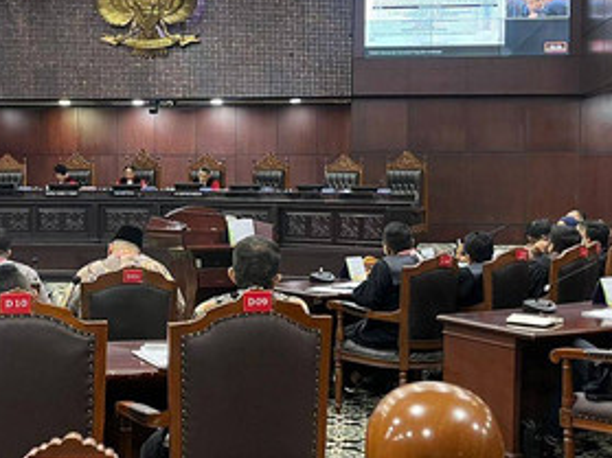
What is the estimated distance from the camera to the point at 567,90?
1362 centimetres

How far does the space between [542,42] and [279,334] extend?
1160 centimetres

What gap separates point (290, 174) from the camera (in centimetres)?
1447

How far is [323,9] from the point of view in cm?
1376

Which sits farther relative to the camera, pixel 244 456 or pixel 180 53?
pixel 180 53

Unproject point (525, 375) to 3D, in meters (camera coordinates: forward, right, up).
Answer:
(4.64, 0.99, -0.67)

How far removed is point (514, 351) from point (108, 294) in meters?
1.86

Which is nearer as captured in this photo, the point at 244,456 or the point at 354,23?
the point at 244,456

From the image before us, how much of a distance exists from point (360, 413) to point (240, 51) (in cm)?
915

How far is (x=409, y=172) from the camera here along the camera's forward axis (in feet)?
41.7

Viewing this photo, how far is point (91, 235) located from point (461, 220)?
543 cm

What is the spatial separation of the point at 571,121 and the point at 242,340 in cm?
1192

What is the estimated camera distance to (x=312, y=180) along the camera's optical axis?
14.6 metres

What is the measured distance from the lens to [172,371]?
2705 mm

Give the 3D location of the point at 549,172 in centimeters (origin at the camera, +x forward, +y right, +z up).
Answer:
(1396, 334, 80)

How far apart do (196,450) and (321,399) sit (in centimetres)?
39

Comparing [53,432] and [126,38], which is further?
[126,38]

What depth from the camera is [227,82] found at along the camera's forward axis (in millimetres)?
13939

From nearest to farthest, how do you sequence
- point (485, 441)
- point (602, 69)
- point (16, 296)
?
point (485, 441), point (16, 296), point (602, 69)

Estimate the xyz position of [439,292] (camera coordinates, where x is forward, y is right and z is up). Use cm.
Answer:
(544, 72, -34)

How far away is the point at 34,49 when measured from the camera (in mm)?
13864

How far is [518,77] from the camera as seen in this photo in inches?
537

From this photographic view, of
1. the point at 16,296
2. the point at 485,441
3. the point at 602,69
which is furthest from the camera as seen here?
the point at 602,69
